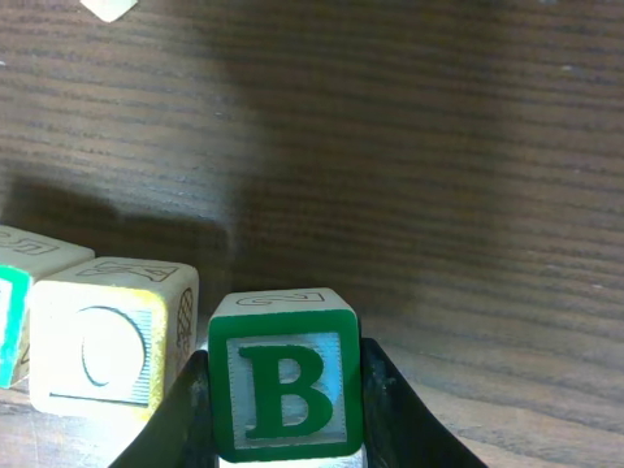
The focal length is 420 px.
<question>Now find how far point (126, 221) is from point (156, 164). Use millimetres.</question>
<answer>18 mm</answer>
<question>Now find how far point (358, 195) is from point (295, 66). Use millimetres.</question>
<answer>38 mm</answer>
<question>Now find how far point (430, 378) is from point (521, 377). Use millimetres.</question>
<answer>25 mm</answer>
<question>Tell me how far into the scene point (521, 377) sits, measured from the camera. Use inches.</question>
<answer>4.8 in</answer>
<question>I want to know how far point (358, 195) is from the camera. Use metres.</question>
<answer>0.115 m</answer>
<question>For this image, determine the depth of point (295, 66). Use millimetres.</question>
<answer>110 mm</answer>
